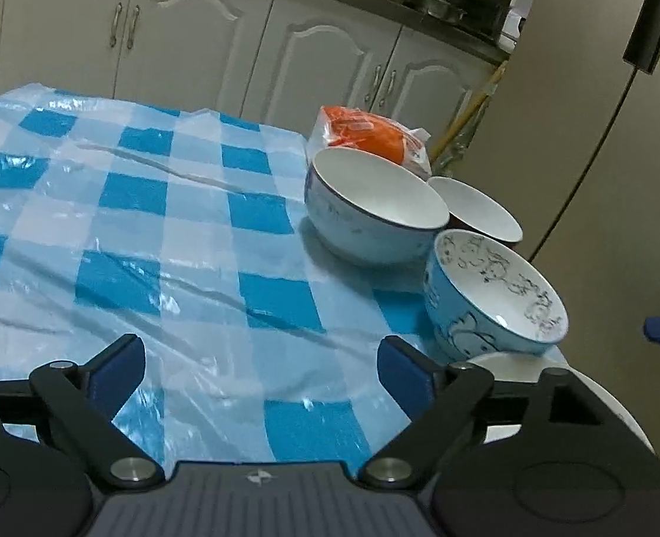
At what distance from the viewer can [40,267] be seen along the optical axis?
0.21m

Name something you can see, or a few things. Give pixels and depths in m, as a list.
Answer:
- bench [182,240]: 0.286 m

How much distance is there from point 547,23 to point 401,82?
53.3 centimetres

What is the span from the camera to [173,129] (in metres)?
0.41

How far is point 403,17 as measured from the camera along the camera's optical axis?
110.2 cm

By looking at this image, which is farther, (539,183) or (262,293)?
(539,183)

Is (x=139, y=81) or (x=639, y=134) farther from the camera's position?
(x=139, y=81)

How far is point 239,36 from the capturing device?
40.79 inches

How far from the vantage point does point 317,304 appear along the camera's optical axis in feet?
0.94

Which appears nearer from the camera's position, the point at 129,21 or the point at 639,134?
the point at 639,134

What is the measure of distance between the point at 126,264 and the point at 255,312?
8.3 cm

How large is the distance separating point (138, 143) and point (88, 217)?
0.13 m

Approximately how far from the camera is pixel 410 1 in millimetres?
1115

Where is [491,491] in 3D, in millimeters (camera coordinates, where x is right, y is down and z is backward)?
(25, 33, -56)

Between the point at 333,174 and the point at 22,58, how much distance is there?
1.08 m

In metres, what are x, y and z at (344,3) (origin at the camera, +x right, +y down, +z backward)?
(0.059, -0.708, -1.045)

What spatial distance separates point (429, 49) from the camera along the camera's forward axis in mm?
1189

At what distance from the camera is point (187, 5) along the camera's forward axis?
37.06 inches
